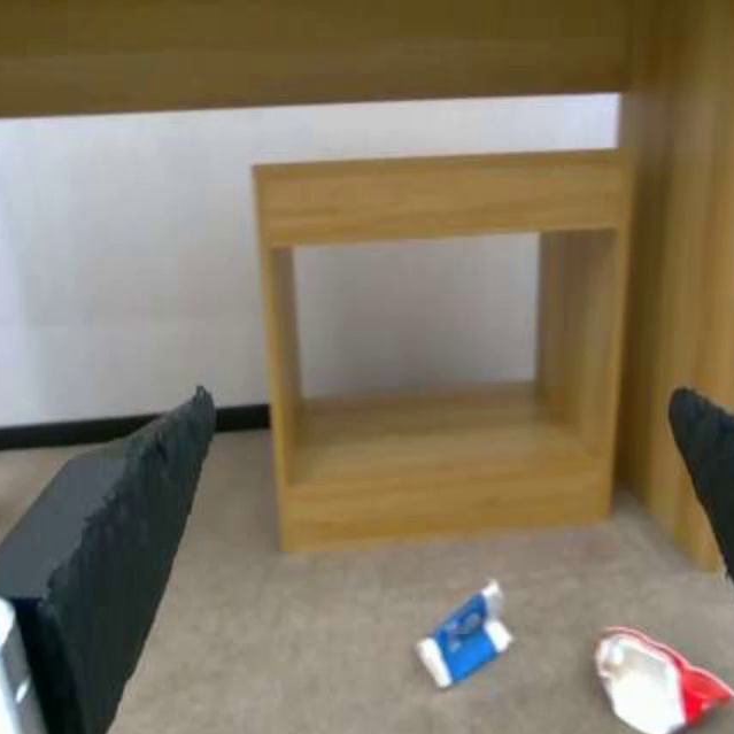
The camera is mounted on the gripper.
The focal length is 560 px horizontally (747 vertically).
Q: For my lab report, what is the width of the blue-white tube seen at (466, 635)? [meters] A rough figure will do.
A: 0.08 meters.
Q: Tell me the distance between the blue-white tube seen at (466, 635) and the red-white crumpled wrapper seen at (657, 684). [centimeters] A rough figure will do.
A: 22 centimeters.
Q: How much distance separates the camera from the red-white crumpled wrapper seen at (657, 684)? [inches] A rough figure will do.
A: 24 inches.
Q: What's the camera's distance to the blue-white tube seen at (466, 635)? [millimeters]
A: 712 millimeters.
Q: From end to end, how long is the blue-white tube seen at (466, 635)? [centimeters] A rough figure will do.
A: 11 centimeters.
